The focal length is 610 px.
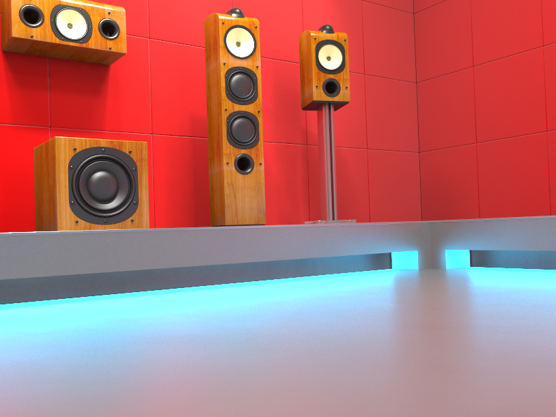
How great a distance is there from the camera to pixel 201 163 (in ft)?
10.9

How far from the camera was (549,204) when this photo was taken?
11.3ft

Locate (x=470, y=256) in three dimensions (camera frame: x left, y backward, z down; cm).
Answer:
(-103, -319, 26)

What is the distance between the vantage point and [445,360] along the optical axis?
1.01 metres

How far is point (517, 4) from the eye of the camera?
11.9 feet

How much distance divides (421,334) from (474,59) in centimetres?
306

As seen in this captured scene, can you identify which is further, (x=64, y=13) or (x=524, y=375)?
(x=64, y=13)

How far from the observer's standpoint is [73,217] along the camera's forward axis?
7.63ft

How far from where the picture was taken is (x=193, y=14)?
334 cm

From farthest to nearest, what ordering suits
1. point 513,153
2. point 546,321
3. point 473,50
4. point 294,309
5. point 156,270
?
point 473,50
point 513,153
point 156,270
point 294,309
point 546,321

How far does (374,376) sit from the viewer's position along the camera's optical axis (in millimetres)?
917

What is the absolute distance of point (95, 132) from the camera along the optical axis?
9.88 feet

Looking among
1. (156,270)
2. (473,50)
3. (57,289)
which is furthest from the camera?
(473,50)

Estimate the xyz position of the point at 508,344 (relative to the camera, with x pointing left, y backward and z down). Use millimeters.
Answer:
(-430, -1109, 255)

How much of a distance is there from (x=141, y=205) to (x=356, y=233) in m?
1.02

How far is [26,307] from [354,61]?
2.68 m

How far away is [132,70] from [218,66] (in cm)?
54

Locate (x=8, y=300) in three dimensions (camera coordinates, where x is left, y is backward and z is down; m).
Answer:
(0.96, -2.21, 0.33)

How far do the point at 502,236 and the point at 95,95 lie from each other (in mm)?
2075

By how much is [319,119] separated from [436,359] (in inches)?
93.1

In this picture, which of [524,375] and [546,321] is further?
[546,321]

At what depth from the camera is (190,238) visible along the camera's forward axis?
2.40 m

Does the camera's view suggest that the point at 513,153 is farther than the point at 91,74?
Yes
